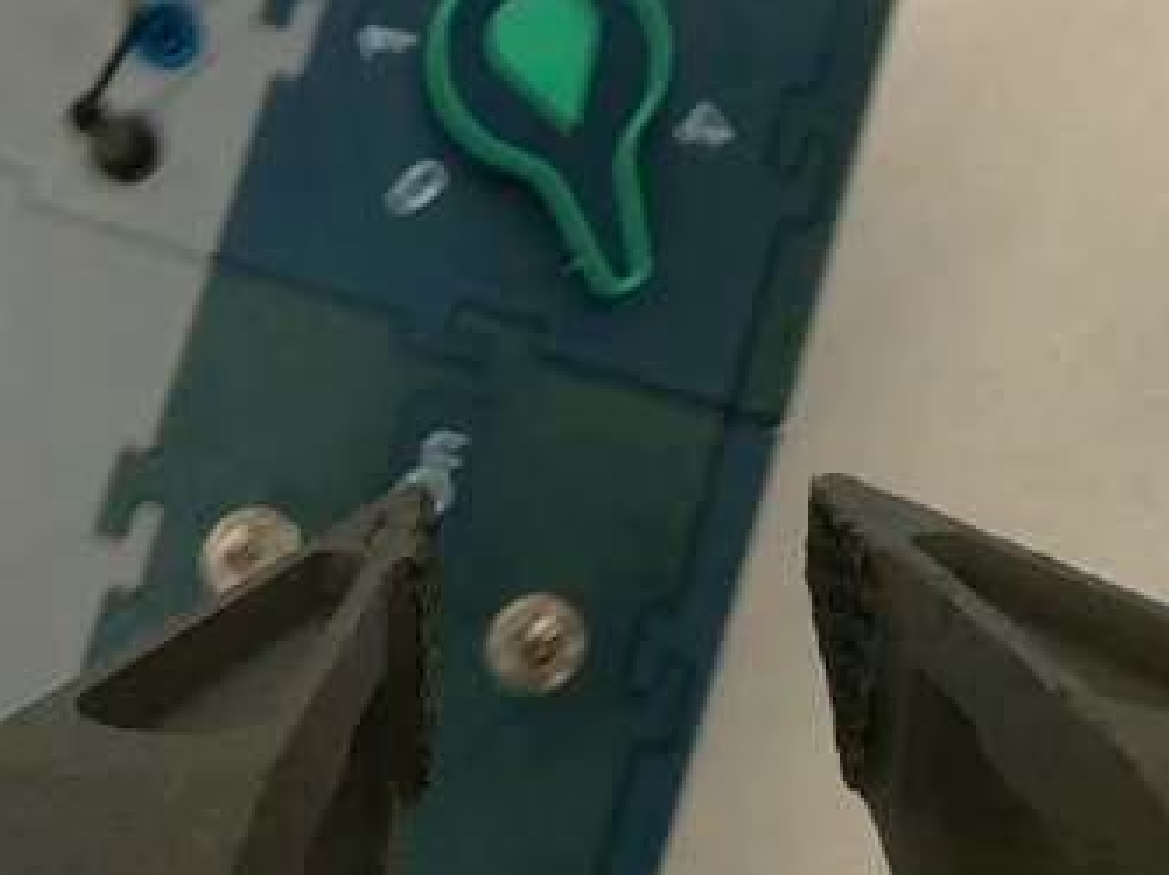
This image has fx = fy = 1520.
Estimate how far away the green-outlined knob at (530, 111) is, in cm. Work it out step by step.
True span ≈ 3.9 cm
Endpoints: (432, 102), (652, 123)
Apparent span = √((652 − 432)² + (123 − 102)²) = 221 px
Depth = focal length × true span ÷ apparent span = 1520 × 3.9 ÷ 221 = 26.8 cm
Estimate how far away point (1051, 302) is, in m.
0.373
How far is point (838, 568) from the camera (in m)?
0.136
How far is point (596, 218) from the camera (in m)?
0.269
